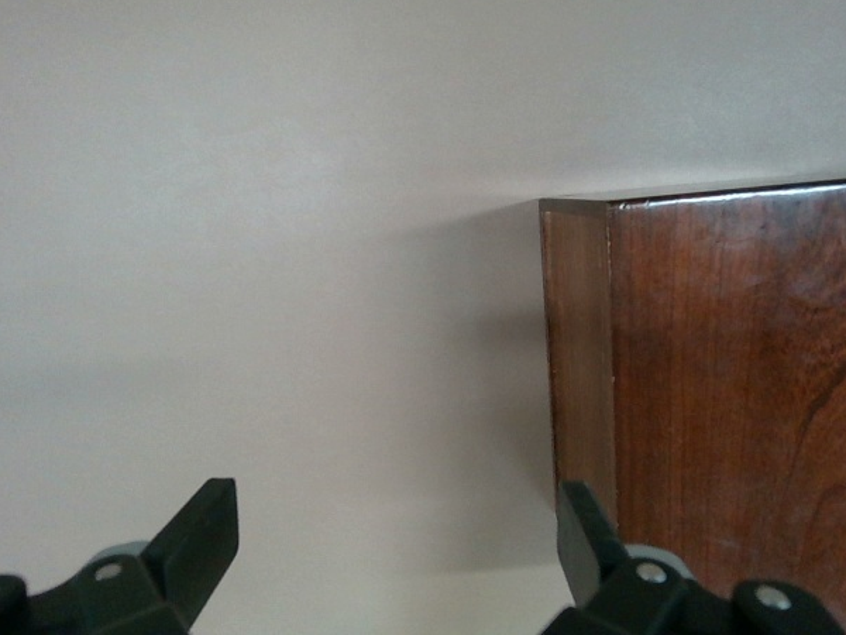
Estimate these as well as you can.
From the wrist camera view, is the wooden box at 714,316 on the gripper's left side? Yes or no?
No
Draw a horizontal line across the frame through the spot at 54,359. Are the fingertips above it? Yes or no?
No
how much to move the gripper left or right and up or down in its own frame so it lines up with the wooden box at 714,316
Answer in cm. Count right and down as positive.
(18.9, -3.7)
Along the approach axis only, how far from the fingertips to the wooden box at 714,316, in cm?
18.5
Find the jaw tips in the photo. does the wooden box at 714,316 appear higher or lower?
Higher
